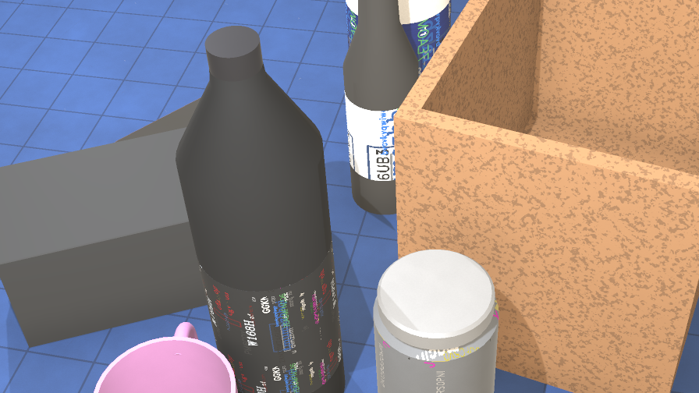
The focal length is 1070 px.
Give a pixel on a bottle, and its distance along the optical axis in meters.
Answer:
[261,224], 0.621 meters

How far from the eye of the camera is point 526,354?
2.535 feet

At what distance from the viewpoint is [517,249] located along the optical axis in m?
0.705

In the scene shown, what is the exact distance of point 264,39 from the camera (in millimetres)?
1119

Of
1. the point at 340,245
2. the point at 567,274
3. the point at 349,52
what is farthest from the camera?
the point at 340,245

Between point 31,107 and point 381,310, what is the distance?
1.794 ft

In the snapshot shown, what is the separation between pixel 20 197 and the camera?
32.30 inches

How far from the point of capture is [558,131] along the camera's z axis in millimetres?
984

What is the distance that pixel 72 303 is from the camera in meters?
0.817

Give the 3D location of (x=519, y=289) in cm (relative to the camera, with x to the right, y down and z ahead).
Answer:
(11.6, 6.3, 73.0)

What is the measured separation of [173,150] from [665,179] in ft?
1.307

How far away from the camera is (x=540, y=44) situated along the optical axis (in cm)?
94.5

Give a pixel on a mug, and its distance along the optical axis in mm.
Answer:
[170, 367], 733 mm

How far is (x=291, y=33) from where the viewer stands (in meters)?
1.124

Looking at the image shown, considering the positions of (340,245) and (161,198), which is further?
(340,245)

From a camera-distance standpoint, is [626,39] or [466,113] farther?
[626,39]

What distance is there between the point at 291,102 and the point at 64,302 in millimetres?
298

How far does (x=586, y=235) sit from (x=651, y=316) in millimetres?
75

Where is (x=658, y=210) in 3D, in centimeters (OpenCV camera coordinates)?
(18.2, 0.8, 63.2)

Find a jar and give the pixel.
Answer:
(435, 325)
